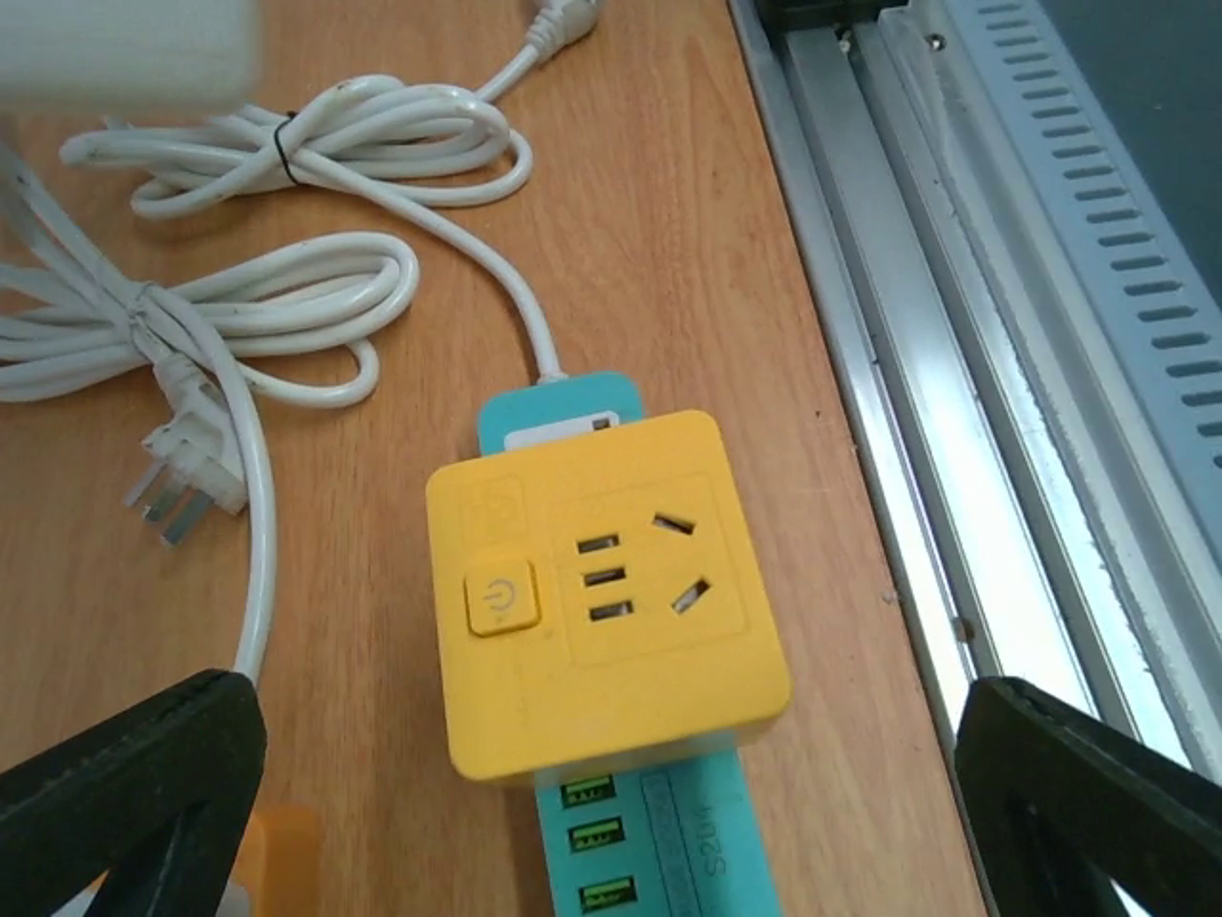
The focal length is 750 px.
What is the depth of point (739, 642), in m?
0.127
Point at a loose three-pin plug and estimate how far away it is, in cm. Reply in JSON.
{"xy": [182, 469], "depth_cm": 21.9}
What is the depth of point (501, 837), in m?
0.198
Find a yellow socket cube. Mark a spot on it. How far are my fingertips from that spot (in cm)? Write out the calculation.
Where the fingertips would meet: at (609, 717), depth ~ 9.5 cm
Yellow socket cube: at (602, 595), depth ~ 13.3 cm
Ahead = object depth - fingertip depth = 13.3 - 9.5 = 3.8 cm
Right of the fingertips ~ -0.1 cm
Down from the fingertips ~ -0.9 cm
Total distance = sqrt(ahead**2 + right**2 + down**2) = sqrt(3.8**2 + (-0.1)**2 + (-0.9)**2) = 3.9 cm
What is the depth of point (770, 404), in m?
0.250
